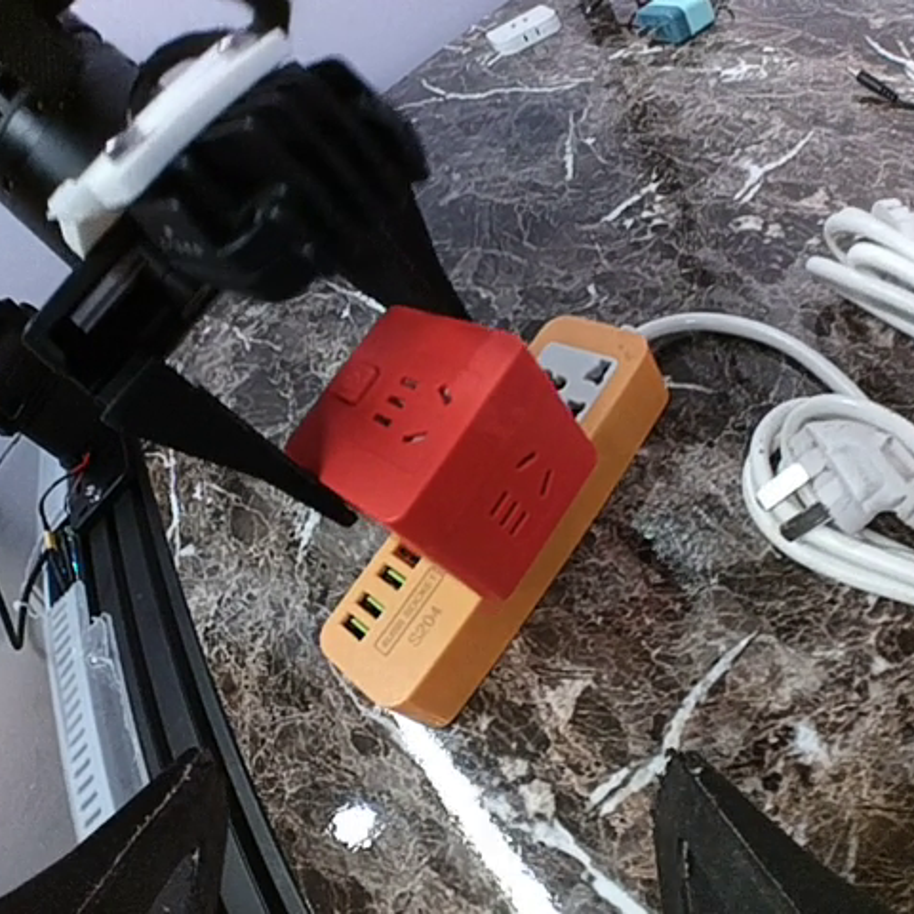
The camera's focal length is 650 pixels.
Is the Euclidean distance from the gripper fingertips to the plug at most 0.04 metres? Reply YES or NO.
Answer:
NO
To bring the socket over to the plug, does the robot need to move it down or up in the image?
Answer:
up
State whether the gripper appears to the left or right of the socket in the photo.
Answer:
left
